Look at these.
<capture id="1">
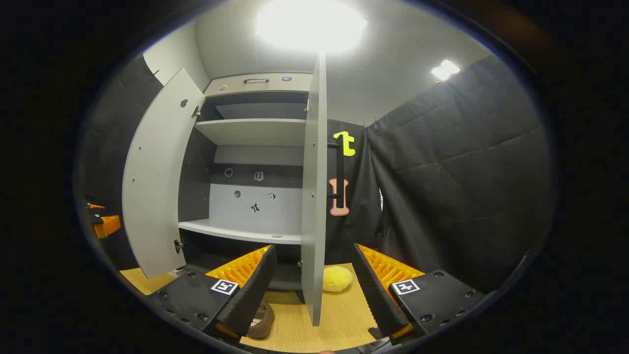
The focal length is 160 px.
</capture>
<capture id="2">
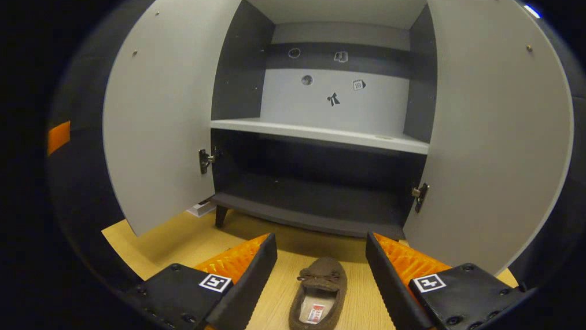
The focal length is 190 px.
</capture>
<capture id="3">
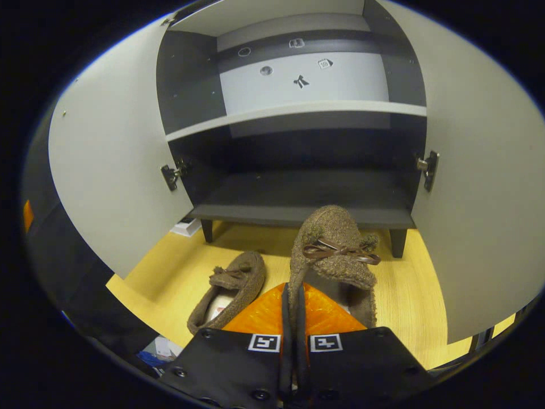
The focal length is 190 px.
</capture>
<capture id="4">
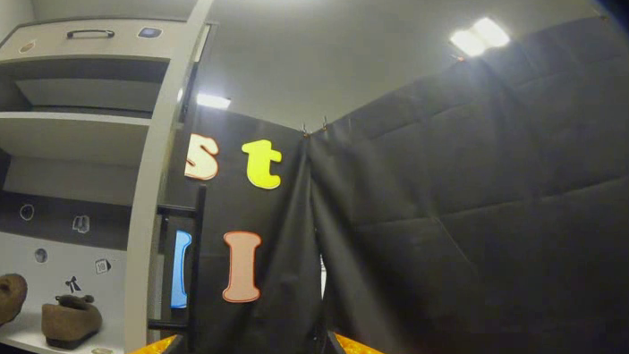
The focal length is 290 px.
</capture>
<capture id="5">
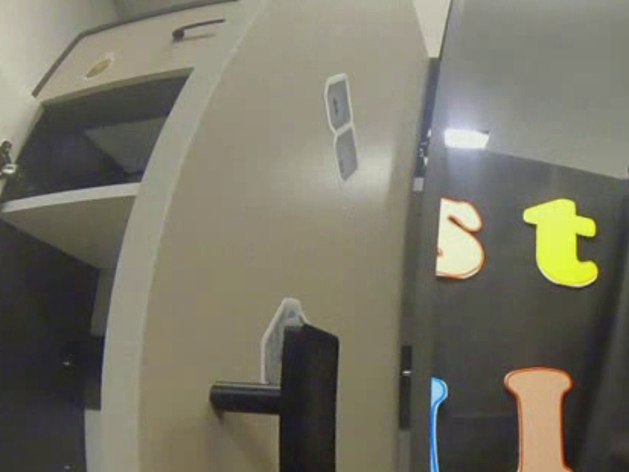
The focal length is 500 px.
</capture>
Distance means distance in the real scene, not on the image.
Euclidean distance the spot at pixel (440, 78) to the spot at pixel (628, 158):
1185mm
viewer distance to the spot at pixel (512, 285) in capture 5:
1124mm
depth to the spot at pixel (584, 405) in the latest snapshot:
966mm
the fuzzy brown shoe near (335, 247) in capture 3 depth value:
141mm
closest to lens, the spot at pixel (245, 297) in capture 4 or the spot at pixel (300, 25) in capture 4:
the spot at pixel (245, 297) in capture 4
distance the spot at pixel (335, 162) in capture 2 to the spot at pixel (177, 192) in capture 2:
460mm
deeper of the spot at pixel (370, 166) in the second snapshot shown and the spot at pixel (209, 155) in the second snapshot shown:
the spot at pixel (370, 166) in the second snapshot shown
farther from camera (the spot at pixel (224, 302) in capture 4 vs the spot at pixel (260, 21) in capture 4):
the spot at pixel (260, 21) in capture 4
